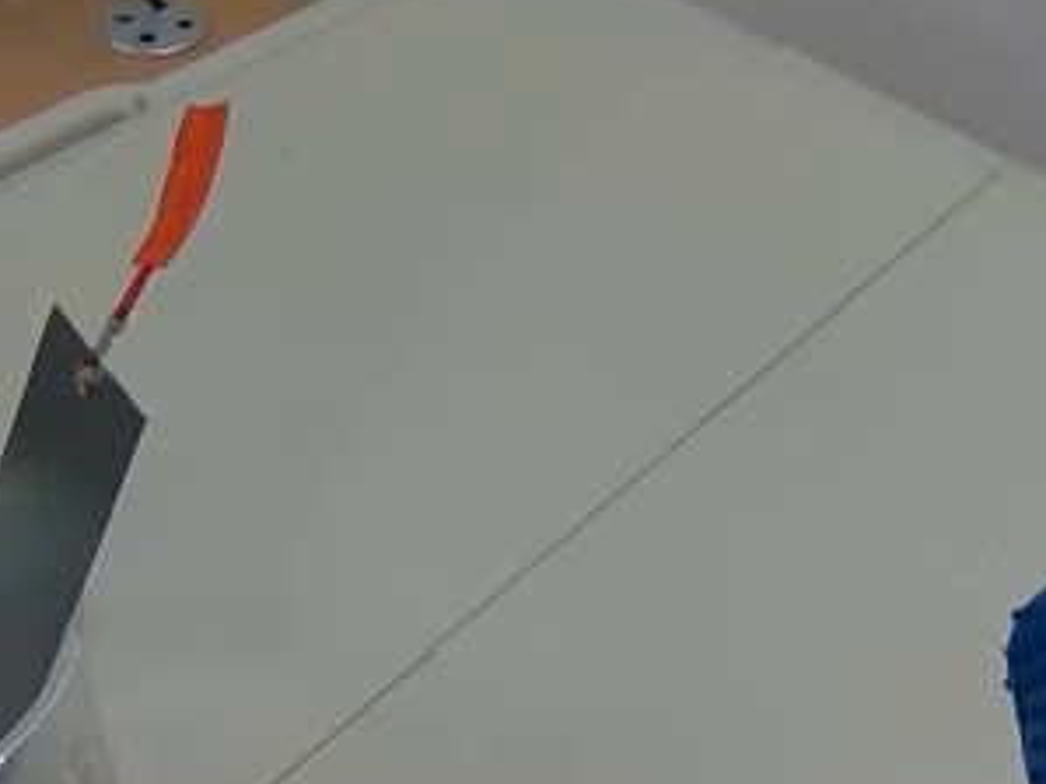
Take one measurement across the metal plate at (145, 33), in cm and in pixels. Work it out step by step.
Physical size ≈ 6.9 cm
Edge pixels: (103, 28), (204, 28)
Size in the image = 204 - 103 = 101 px
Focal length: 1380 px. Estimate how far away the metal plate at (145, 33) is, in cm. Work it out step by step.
Depth = focal length * physical size / size in the image = 1380 * 6.9 / 101 = 94.3 cm
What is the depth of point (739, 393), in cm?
46.3
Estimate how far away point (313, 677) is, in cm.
38.5
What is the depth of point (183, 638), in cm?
38.8
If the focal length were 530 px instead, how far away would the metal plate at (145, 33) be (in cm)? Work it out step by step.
Depth = focal length * physical size / size in the image = 530 * 6.9 / 101 = 36.2 cm
